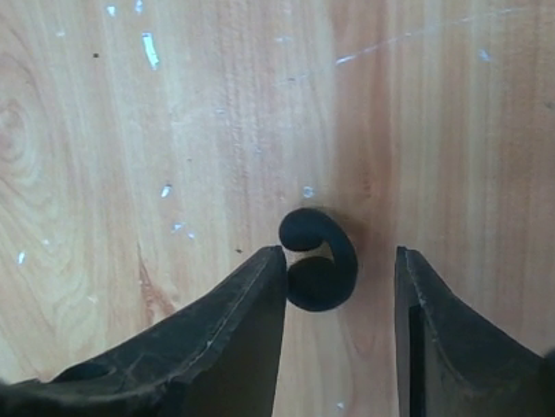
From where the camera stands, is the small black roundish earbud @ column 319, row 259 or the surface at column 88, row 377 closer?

The surface at column 88, row 377 is nearer.

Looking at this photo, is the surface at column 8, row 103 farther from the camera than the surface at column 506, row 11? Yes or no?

Yes

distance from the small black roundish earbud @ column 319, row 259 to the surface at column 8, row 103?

They're about 9.5cm apart.

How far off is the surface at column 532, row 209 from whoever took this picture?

14.3cm or so.

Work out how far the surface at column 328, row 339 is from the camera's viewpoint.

I'd say 17.3cm.

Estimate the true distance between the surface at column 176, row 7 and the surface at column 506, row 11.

Estimated: 8.0cm.

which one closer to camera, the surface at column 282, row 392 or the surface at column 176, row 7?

The surface at column 176, row 7 is the nearer one.

